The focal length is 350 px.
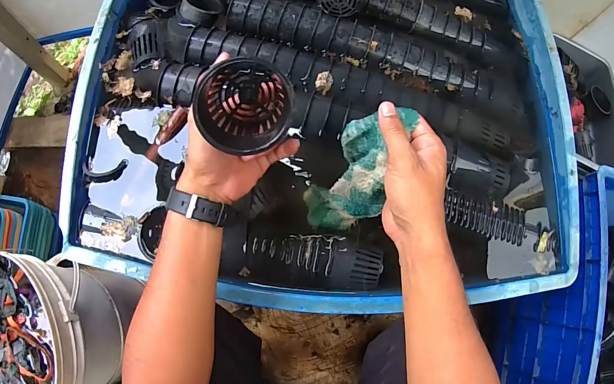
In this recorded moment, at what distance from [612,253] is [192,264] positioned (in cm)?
111.4

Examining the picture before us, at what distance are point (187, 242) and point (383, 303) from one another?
9.64 inches

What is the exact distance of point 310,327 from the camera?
819 millimetres

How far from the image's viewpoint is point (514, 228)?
0.444 metres

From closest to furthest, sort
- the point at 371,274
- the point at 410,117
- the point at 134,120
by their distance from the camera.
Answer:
1. the point at 410,117
2. the point at 371,274
3. the point at 134,120

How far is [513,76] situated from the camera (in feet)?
1.838

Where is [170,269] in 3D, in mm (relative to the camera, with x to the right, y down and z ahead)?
(-126, 68, 299)

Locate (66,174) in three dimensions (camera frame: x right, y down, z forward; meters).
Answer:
(-0.359, -0.039, 0.435)

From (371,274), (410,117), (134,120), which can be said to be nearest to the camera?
(410,117)

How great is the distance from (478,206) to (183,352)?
16.28 inches

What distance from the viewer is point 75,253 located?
16.45 inches

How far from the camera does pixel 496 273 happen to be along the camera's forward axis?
0.436 meters

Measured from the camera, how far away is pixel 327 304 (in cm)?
41.1

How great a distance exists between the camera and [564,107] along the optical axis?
0.446 metres

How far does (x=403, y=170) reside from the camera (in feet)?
0.972

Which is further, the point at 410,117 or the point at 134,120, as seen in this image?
the point at 134,120

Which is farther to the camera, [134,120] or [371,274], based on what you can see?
[134,120]

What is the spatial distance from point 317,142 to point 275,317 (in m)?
0.529

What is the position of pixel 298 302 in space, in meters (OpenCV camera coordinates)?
(-0.010, 0.135, 0.412)

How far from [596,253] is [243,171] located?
57.2cm

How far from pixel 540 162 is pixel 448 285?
1.167ft

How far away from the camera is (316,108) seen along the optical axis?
46.8 cm
